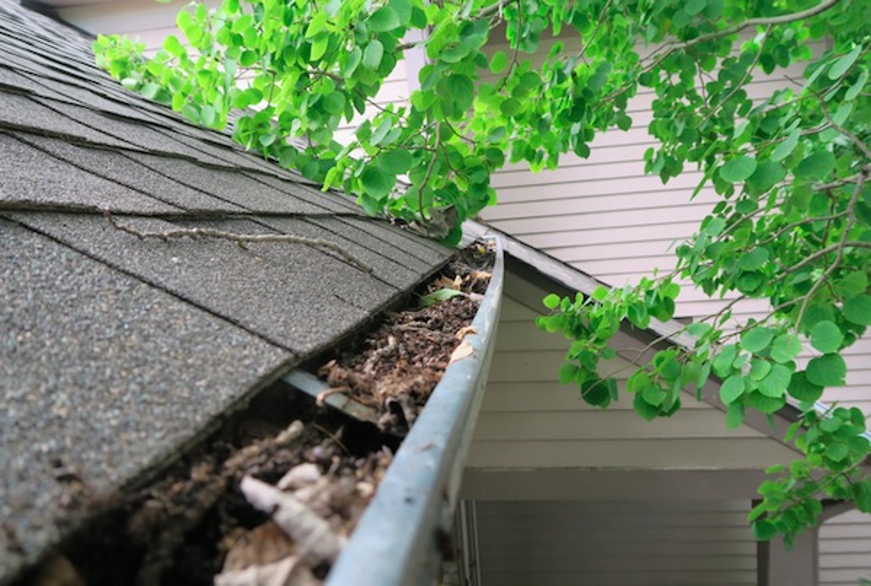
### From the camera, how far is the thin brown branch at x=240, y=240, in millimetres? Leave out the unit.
702

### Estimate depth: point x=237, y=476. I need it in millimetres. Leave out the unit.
449

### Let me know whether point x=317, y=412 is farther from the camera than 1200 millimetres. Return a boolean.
False

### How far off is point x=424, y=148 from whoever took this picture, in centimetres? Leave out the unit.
101.4

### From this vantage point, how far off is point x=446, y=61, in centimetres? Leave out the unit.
84.2

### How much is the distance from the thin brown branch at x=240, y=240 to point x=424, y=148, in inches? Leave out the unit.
16.0

